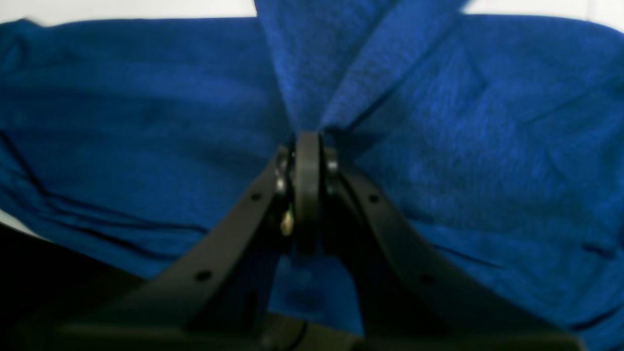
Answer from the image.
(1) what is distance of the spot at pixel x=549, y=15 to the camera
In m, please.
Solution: 0.139 metres
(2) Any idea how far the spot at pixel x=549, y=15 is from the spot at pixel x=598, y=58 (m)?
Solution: 0.034 metres
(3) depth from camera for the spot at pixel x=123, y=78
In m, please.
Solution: 0.216 metres
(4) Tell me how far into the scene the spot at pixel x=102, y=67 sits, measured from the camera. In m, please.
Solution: 0.217 metres
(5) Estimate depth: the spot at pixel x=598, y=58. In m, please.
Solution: 0.140 metres
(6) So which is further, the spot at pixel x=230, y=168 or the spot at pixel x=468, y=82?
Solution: the spot at pixel x=230, y=168
